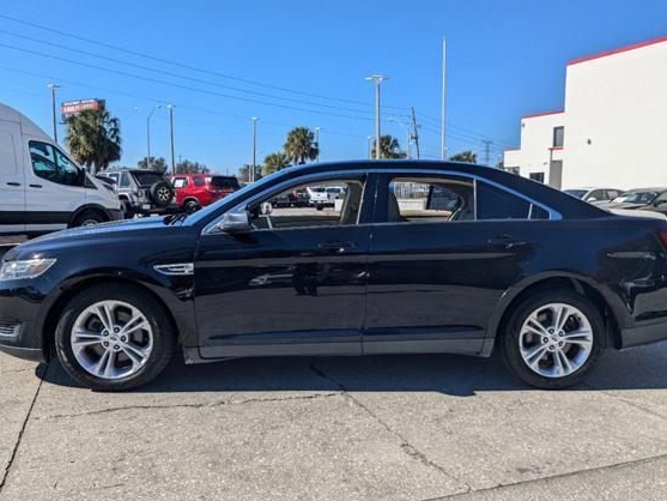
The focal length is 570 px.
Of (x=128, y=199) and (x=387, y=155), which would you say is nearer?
(x=128, y=199)

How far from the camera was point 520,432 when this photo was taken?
343cm

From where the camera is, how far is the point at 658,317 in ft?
13.6

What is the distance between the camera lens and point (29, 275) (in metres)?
3.88

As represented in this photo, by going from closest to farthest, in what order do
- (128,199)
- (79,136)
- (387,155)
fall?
(128,199) < (79,136) < (387,155)

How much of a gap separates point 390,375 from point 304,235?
4.29ft

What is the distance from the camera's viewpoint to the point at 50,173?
10684 millimetres

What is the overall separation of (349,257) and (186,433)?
1.52m

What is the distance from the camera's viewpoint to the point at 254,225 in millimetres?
4256

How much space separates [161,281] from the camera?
3.85 meters

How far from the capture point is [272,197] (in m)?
4.16

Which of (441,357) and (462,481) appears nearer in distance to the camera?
(462,481)

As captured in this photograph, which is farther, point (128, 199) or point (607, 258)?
point (128, 199)

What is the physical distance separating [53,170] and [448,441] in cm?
984

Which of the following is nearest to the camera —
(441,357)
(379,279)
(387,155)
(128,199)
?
(379,279)

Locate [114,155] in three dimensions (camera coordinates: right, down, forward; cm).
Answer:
(-2003, -871, 5232)

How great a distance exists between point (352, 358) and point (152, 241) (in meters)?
1.90

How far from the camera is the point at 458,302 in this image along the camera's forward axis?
13.2 feet

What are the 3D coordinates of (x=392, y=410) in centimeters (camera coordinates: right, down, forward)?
(38, 105, 372)

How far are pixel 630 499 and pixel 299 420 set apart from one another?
6.05 feet

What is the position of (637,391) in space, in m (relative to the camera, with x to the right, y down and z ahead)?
(2.21, 1.02, 4.12)

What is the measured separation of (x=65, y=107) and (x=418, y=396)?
233 feet

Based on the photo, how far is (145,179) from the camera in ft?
67.7
